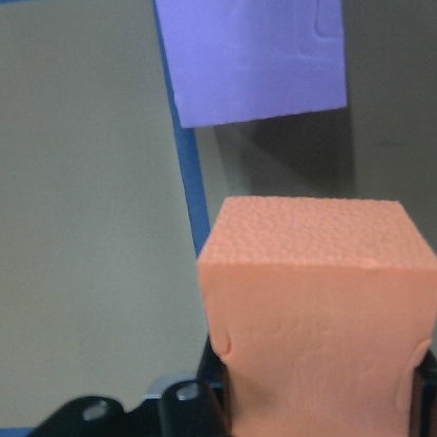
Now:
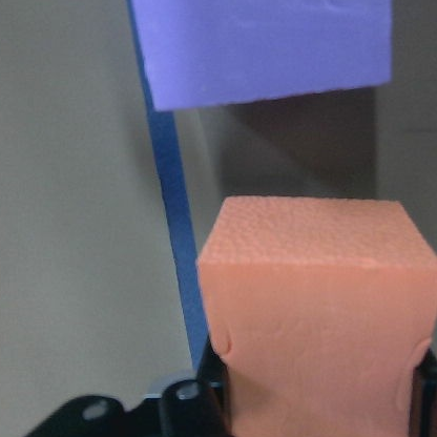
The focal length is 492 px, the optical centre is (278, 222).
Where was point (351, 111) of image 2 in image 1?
[334, 128]
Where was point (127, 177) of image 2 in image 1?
[162, 180]
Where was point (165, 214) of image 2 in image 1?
[190, 210]
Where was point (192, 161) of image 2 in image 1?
[212, 168]
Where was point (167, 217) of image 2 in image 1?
[192, 213]
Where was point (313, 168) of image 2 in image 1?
[306, 173]
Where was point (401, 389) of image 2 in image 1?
moved
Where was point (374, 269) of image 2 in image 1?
moved
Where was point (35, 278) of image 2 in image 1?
[88, 262]
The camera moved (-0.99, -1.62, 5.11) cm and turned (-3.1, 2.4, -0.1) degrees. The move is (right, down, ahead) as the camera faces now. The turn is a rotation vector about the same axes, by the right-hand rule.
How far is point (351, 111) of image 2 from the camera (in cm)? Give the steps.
Same point in image 1: (334, 128)
Lens distortion: small
Corrected for the turn = (334, 128) rotated by (3.1, -2.4, 0.1) degrees = (314, 101)
Shift in x = 314 − 351 = -37 px
Pixels from centre = 314 − 278 = 36 px
Depth = (focal length × move right − pixels from centre × move ahead) ÷ shift = (492 × (-0.99) − 36 × 5.11) ÷ (-37) = (-487.08 − 183.96) ÷ (-37) = -671.04 ÷ (-37) = 18.1 cm
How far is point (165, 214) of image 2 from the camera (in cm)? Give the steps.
Same point in image 1: (190, 210)
Lens distortion: small
Corrected for the turn = (190, 210) rotated by (3.1, -2.4, 0.1) degrees = (168, 183)
Shift in y = 183 − 214 = -31 px
Pixels from centre = 183 − 222 = -39 px
Depth = (focal length × move down − pixels from centre × move ahead) ÷ shift = (492 × (-1.62) − (-39) × 5.11) ÷ (-31) = (-797.04 − (-199.29)) ÷ (-31) = -597.75 ÷ (-31) = 19.3 cm
